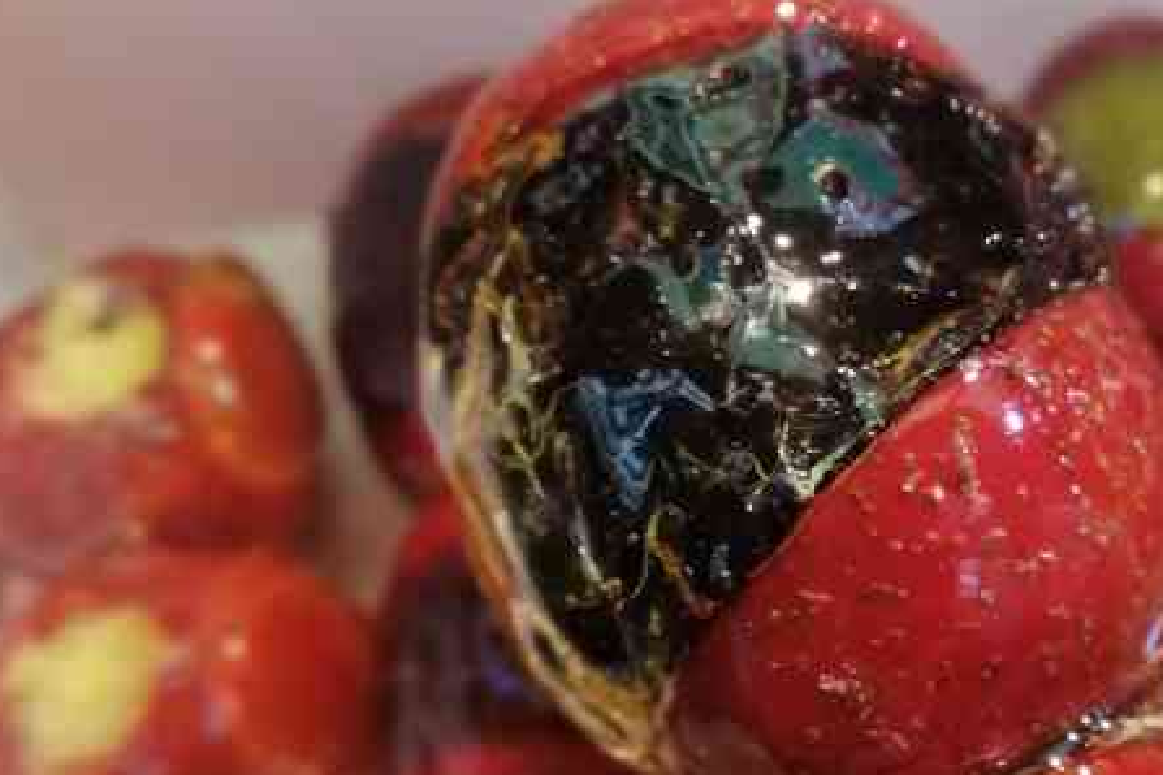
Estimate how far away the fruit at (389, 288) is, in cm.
22.7
